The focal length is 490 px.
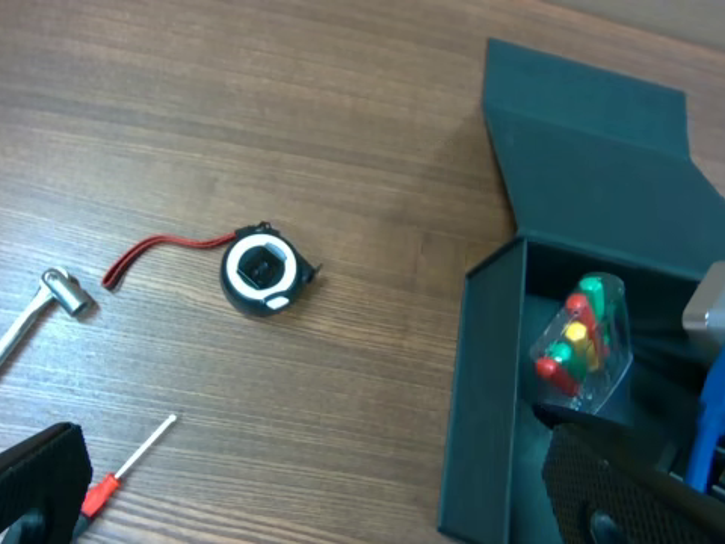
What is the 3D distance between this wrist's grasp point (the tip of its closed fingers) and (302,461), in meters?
0.239

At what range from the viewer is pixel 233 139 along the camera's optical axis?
1.245 ft

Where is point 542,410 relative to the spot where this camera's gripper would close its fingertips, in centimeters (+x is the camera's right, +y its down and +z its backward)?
(11.3, 4.6, -19.8)

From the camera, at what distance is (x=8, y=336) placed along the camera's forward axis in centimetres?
29.4

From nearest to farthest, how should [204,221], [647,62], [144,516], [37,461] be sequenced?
1. [37,461]
2. [144,516]
3. [204,221]
4. [647,62]

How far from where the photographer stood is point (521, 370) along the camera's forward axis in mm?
366

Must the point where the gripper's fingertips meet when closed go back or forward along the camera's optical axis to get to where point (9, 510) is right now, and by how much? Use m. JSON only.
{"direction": "back", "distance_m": 0.027}

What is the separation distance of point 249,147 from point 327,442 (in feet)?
0.747

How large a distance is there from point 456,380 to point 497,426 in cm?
7.1

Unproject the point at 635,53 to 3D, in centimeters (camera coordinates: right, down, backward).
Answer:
(26.7, -21.5, -50.2)

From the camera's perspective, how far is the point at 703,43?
52.5cm

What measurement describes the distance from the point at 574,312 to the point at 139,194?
11.82 inches

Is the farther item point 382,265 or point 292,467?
point 382,265

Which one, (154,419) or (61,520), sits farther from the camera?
(154,419)

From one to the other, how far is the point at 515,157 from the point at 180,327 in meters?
0.275

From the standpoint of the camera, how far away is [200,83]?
389 mm

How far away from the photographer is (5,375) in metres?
0.291

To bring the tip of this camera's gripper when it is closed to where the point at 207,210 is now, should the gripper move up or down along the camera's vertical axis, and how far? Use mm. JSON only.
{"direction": "up", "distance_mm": 79}

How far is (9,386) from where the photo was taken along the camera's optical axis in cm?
28.9

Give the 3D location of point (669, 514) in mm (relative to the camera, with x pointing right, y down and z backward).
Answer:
(40, 32, -67)

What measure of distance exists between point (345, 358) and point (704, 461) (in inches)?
7.90

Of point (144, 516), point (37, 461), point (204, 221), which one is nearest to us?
point (37, 461)

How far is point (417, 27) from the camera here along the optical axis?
17.97 inches

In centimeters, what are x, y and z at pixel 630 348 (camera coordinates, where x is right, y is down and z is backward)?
(16.9, 4.8, -32.4)

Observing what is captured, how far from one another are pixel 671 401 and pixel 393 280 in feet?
0.735

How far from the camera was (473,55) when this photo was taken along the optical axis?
45.9cm

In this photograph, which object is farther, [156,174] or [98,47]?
[98,47]
